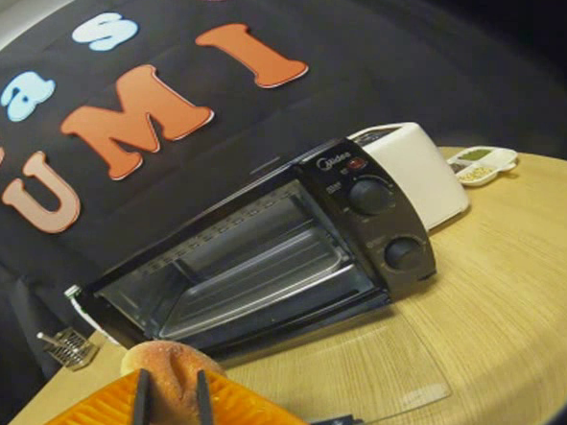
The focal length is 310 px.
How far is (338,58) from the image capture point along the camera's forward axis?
2.288ft

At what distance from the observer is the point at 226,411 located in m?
0.093

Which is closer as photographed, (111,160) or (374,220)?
(374,220)

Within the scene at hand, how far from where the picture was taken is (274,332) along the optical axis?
29.4 centimetres

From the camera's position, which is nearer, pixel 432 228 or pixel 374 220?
pixel 374 220

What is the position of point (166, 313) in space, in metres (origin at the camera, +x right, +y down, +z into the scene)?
(-0.156, 0.158, 0.384)

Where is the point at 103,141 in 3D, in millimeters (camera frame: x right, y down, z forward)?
(-449, -235, 711)

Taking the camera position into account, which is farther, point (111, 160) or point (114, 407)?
point (111, 160)

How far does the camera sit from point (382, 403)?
178 millimetres

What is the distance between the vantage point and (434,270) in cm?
27.2

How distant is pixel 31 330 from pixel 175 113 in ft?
3.095

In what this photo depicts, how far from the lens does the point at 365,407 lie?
7.19 inches

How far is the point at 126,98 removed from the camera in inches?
27.07

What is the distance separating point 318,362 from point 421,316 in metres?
0.104

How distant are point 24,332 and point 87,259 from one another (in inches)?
16.26

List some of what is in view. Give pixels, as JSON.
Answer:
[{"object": "round sugared bun", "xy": [171, 377]}, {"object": "black toaster oven", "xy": [267, 258]}]

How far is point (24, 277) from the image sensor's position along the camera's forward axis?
0.801 meters

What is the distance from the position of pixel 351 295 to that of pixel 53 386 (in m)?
0.685
